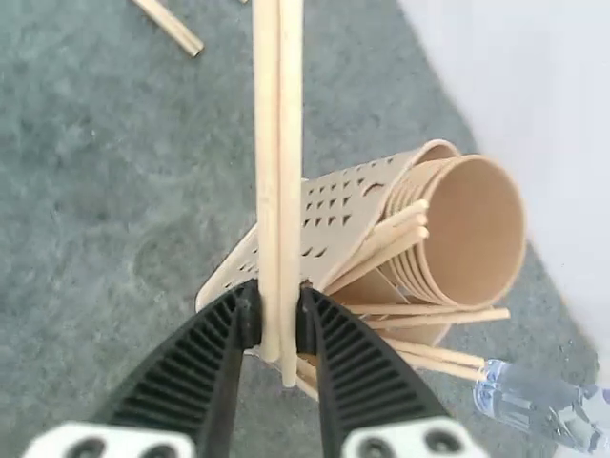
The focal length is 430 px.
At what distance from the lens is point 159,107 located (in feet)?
1.01

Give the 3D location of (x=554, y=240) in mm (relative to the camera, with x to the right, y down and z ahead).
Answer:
(279, 14, 504)

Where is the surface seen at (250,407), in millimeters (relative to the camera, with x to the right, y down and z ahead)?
(-51, 140, 338)

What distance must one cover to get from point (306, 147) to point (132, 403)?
0.30 m

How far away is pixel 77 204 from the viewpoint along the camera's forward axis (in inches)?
11.08

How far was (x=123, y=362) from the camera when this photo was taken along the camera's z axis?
0.29m

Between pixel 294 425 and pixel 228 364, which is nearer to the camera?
pixel 228 364

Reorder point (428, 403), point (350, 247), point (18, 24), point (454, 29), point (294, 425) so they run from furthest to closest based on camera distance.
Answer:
1. point (454, 29)
2. point (294, 425)
3. point (18, 24)
4. point (350, 247)
5. point (428, 403)

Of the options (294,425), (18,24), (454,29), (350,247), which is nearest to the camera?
(350,247)

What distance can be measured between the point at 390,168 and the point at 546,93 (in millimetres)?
245

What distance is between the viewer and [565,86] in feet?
1.23

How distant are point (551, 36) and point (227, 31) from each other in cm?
26.3

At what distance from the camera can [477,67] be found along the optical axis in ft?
1.36

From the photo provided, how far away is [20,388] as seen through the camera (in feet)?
0.86

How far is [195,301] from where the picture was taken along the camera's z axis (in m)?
0.32

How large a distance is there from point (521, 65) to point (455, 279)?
25.8 cm

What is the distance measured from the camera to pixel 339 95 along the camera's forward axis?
0.39m

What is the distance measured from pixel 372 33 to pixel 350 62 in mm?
40

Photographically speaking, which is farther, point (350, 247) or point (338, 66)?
point (338, 66)

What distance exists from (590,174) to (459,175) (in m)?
0.28

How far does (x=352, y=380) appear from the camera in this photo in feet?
0.30

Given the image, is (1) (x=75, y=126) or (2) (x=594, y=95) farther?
(2) (x=594, y=95)

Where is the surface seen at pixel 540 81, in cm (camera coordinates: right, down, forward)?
(20.2, -13.2, 38.6)
